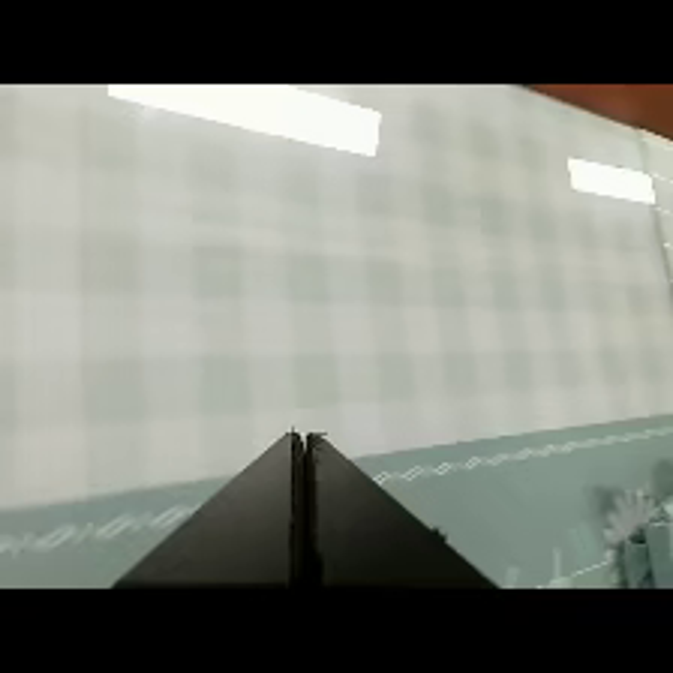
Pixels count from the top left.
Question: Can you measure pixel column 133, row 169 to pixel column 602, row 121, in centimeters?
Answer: 61.8

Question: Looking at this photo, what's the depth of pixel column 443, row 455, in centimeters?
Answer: 58.7

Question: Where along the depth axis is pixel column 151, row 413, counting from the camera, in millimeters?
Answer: 448

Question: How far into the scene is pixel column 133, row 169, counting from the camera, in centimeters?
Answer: 47.6

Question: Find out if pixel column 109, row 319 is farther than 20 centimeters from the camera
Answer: yes

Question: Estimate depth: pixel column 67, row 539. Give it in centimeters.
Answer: 40.7

